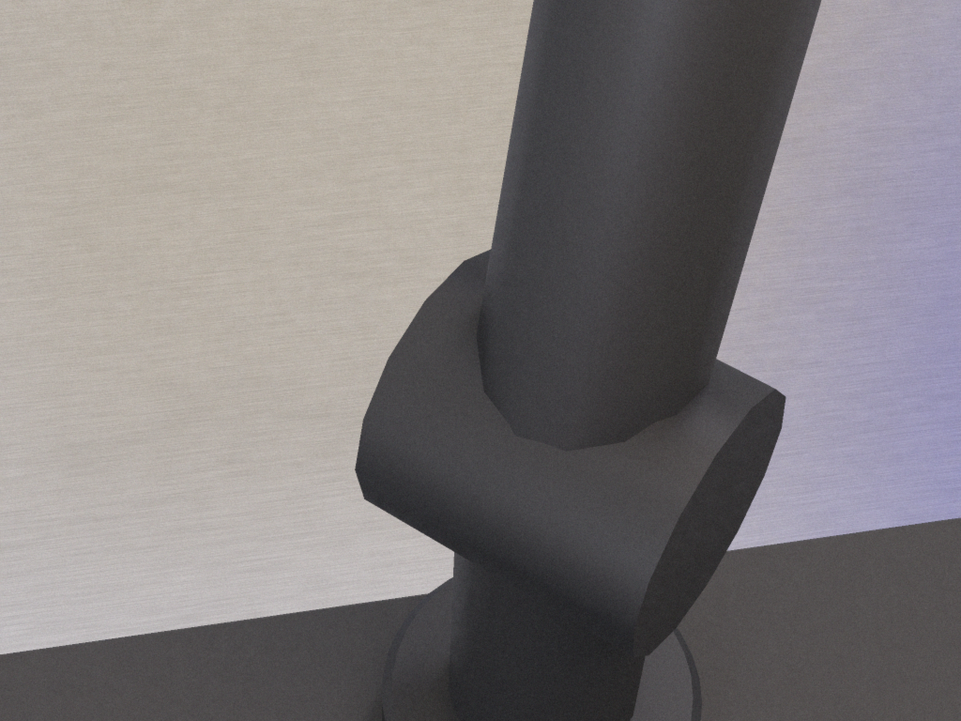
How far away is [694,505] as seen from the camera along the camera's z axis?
0.502 metres

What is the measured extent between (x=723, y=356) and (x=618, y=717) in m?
1.166

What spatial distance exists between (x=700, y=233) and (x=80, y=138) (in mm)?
1596

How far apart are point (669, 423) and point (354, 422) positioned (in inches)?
47.78

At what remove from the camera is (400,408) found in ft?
1.724

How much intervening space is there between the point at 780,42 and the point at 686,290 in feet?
0.252

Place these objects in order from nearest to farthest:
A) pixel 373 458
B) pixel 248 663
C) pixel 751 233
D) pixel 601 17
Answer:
pixel 601 17 < pixel 751 233 < pixel 373 458 < pixel 248 663

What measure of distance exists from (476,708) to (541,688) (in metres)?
0.043

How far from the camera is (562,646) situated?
0.576 meters

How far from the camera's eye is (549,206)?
1.509 feet

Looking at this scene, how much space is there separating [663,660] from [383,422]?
0.202 meters

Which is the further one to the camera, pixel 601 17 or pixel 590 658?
pixel 590 658

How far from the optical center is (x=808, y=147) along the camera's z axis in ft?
6.516

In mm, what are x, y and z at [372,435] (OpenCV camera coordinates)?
(-33, 23, 532)

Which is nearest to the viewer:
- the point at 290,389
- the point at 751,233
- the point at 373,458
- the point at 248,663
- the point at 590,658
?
the point at 751,233

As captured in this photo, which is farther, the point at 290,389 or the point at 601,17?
the point at 290,389

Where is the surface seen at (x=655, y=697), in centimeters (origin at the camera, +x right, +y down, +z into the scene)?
(6.7, 12.9, 66.3)

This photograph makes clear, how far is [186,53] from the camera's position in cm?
205.6

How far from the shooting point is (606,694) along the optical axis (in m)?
0.611

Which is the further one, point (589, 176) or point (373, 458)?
point (373, 458)

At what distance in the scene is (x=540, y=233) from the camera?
1.533ft

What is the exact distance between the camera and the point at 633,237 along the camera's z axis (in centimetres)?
45.3

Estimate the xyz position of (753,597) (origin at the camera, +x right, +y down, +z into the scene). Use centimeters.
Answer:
(11.6, 10.0, 73.6)
